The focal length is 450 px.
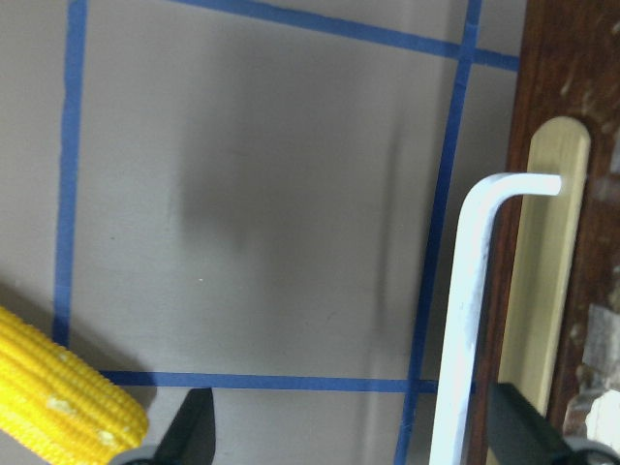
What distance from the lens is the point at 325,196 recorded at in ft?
1.00

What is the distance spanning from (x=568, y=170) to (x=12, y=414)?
30.2cm

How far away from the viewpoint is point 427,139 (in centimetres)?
31.2

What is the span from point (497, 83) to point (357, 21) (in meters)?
0.11

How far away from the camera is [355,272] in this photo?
1.042ft

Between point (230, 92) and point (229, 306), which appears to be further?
point (229, 306)

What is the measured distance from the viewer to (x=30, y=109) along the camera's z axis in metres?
0.26

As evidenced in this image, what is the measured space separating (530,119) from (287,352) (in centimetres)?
21.2

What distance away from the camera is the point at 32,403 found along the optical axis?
249mm

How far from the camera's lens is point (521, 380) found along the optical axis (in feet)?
0.61

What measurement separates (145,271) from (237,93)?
5.06 inches

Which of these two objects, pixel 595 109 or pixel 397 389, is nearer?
pixel 595 109

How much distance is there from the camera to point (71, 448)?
10.03 inches

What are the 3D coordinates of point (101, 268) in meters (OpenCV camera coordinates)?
(-0.134, 0.022, 0.285)

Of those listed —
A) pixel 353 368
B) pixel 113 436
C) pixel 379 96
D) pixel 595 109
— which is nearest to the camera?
pixel 595 109

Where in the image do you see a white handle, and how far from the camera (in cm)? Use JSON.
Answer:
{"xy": [475, 310], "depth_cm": 17.1}

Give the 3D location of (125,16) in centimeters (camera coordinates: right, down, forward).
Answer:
(-11.0, -12.8, 26.5)

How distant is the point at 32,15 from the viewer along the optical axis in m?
0.26
